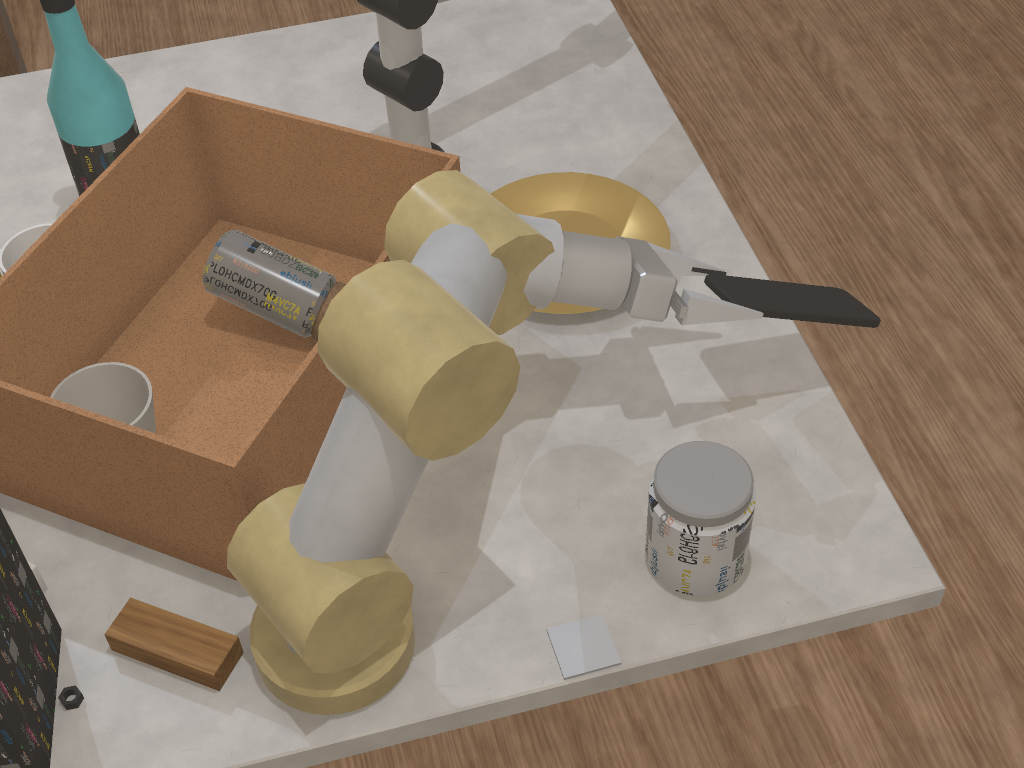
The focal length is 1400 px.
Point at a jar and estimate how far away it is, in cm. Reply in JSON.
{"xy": [699, 518], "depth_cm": 108.5}
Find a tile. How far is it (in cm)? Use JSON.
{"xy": [583, 646], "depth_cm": 113.2}
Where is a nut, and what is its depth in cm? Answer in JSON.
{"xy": [68, 693], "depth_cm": 111.8}
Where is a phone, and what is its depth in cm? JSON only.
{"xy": [793, 300], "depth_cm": 125.1}
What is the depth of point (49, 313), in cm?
127.4
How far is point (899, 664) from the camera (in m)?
2.18
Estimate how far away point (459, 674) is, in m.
1.12
